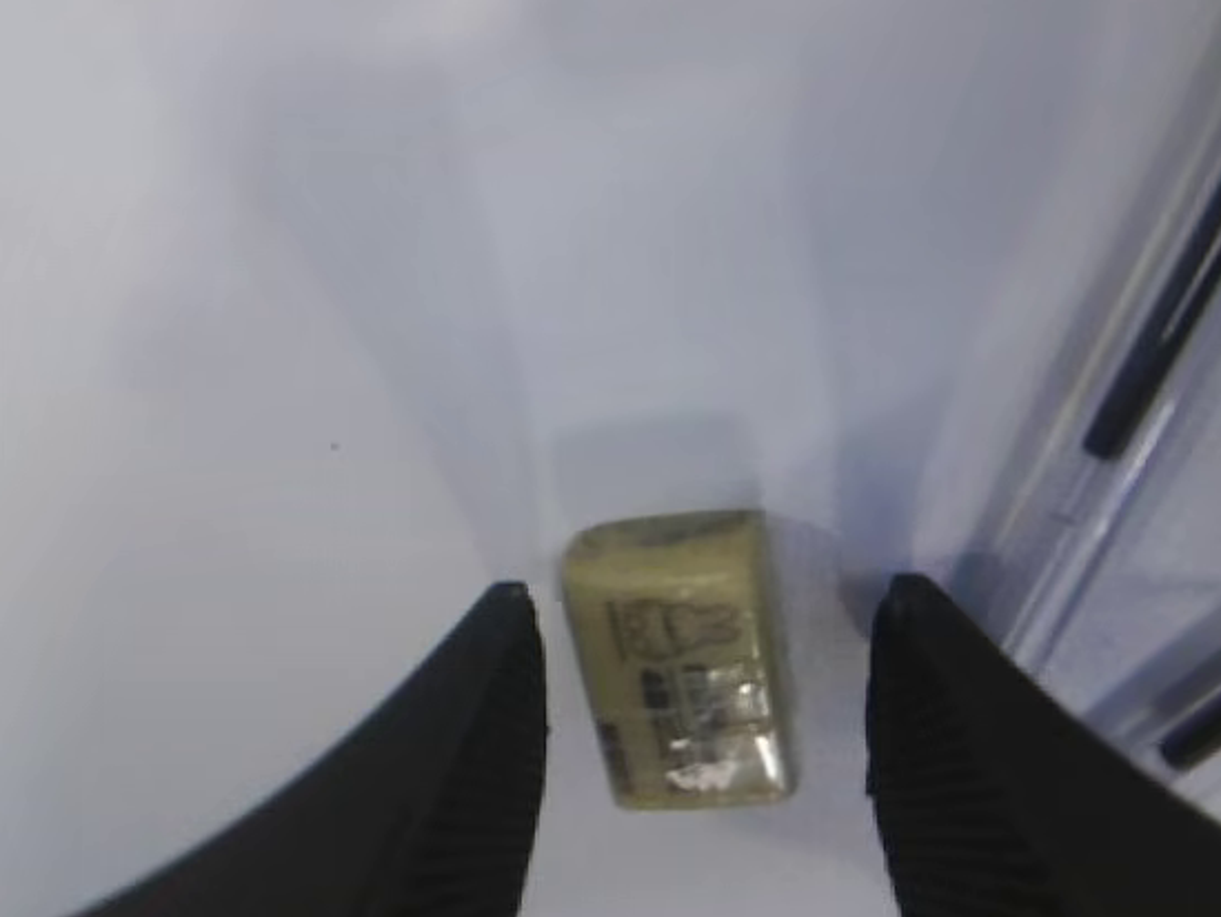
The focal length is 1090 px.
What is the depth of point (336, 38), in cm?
10.9
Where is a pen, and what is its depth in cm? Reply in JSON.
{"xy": [1204, 316], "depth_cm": 10.9}
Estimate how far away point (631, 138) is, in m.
0.11
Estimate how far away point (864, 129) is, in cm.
10.6
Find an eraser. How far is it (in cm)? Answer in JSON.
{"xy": [678, 653], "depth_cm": 11.9}
